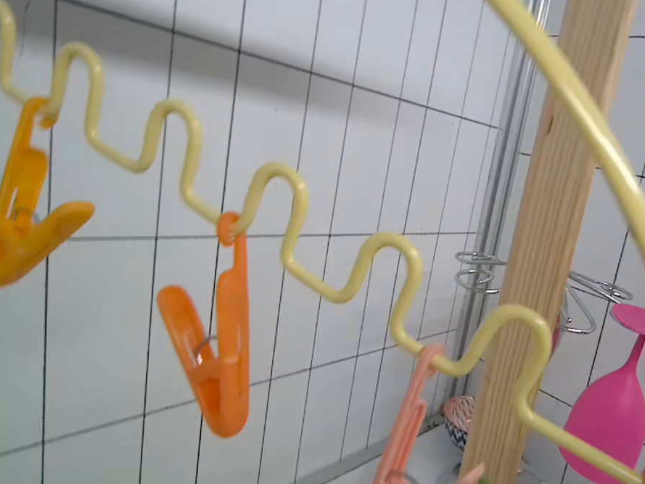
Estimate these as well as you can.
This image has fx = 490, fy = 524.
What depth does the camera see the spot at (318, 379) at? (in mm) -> about 611 mm
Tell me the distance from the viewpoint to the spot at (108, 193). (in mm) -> about 416 mm
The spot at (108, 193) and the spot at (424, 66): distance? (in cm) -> about 37.7 cm
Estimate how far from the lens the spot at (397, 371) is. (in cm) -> about 71.2 cm
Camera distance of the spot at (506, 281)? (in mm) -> about 373 mm
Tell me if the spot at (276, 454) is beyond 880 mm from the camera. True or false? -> false
